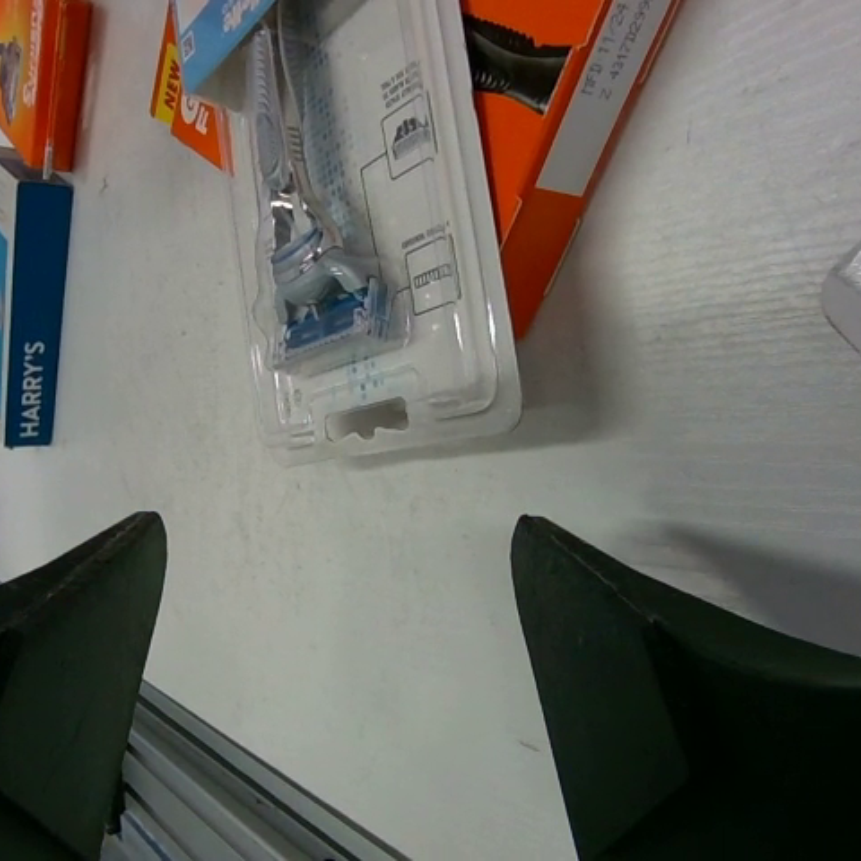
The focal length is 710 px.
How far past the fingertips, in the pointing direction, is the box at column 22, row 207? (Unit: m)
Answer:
Projected onto the approach axis, the distance from the fingertips to the box at column 22, row 207 comes to 0.301 m.
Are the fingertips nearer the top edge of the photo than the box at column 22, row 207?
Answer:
No.
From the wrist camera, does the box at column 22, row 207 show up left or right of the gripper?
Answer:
To center on the box at column 22, row 207, the arm must translate left.
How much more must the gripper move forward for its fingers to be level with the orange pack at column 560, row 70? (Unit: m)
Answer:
To be level with the orange pack at column 560, row 70, the gripper must still advance 0.060 m.
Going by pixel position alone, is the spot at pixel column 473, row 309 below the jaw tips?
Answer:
No.
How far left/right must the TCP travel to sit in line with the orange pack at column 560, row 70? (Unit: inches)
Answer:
The sideways correction needed to align the end effector with the orange pack at column 560, row 70 is 1.8 in right.
